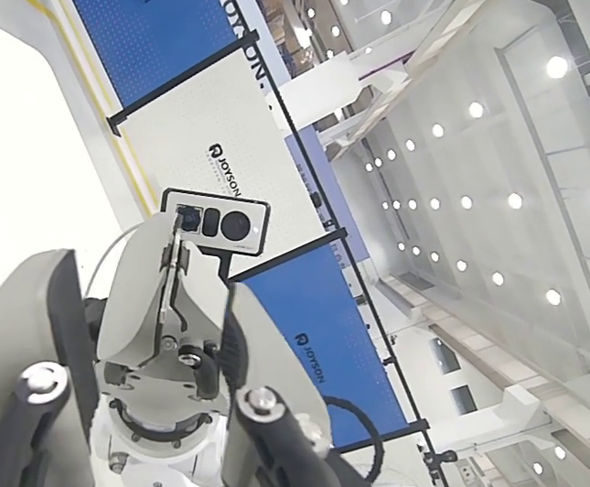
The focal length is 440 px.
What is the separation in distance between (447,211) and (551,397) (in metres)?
2.869

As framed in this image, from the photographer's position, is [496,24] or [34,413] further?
[496,24]

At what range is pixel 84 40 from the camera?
2.875 m

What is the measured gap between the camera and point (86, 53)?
2909 mm

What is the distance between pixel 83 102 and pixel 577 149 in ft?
16.874

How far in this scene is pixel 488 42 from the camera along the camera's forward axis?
19.766ft

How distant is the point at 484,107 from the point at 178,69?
15.257 feet

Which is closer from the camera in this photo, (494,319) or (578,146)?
(578,146)

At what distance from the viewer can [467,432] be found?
5.910 metres

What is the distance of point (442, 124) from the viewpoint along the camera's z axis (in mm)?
7126

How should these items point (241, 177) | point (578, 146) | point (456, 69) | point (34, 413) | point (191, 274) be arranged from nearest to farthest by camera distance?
point (34, 413), point (191, 274), point (241, 177), point (578, 146), point (456, 69)

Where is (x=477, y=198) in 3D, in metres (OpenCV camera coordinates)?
(2.440, -0.590, 6.973)

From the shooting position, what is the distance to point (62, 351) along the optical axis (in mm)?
89

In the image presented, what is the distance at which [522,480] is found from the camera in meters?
6.131

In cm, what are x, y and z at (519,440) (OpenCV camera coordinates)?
(275.8, 245.1, 599.3)

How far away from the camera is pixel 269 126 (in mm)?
2936

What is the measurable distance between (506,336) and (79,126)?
6.285 metres

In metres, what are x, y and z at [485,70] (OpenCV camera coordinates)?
(2.208, -2.037, 6.194)

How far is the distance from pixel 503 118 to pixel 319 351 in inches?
176.80

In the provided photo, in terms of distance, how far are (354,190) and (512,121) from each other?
2.161m

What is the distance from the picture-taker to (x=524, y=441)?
6.282 m

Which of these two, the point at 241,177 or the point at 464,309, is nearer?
the point at 241,177

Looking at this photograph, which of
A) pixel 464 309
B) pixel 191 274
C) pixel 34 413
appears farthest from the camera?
pixel 464 309
